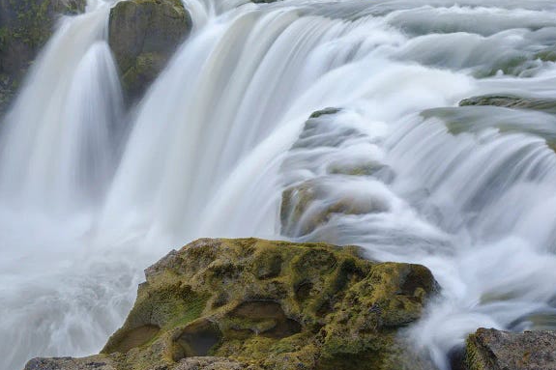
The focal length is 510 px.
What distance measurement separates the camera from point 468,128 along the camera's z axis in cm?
668

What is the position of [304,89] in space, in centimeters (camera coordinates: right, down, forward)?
(52, -192, 1028)

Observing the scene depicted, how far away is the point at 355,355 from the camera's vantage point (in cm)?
343

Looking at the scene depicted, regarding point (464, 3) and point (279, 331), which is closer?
point (279, 331)

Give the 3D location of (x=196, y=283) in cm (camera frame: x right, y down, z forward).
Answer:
(-71, 86, 446)

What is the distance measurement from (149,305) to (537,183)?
13.4ft

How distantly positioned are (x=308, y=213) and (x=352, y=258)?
1299 mm

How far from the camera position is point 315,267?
169 inches

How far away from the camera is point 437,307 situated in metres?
4.06

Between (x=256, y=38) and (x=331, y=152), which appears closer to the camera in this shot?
(x=331, y=152)

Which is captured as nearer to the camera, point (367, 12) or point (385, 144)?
point (385, 144)

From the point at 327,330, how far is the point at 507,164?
3383 mm

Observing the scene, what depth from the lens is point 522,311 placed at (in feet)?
13.6

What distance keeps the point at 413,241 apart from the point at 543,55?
6.25 metres

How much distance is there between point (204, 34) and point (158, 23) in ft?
4.20

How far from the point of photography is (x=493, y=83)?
8.66 metres

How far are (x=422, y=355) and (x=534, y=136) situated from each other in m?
3.69

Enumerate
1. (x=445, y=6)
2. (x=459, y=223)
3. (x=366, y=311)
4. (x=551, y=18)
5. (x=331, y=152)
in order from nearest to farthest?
1. (x=366, y=311)
2. (x=459, y=223)
3. (x=331, y=152)
4. (x=551, y=18)
5. (x=445, y=6)

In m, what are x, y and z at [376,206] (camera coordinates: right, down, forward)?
(1.04, 0.22, 5.53)

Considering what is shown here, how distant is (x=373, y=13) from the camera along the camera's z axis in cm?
1261

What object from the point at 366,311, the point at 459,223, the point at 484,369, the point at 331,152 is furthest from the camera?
the point at 331,152

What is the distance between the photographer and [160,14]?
539 inches

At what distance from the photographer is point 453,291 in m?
4.44
